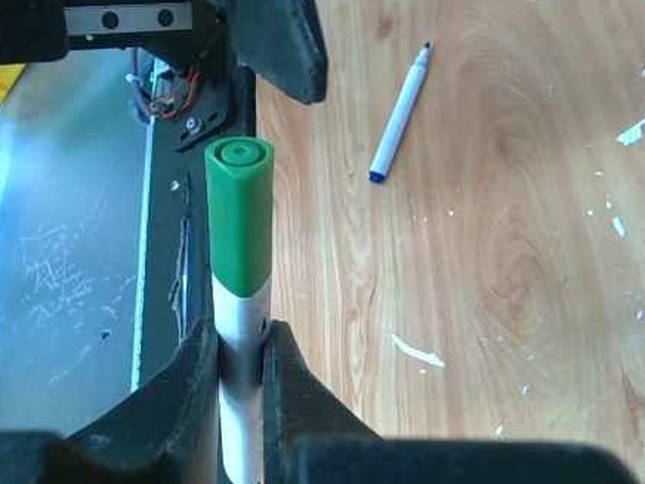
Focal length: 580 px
The depth of the surface at [382, 9] is 38 cm.
The depth of the surface at [127, 237] is 50 cm.
The depth of the surface at [623, 354] is 24 cm.
The depth of the surface at [395, 193] is 33 cm.
The depth of the surface at [308, 86] is 16 cm.
The depth of the surface at [457, 407] is 27 cm.
The surface at [412, 336] has a depth from the camera of 30 cm.
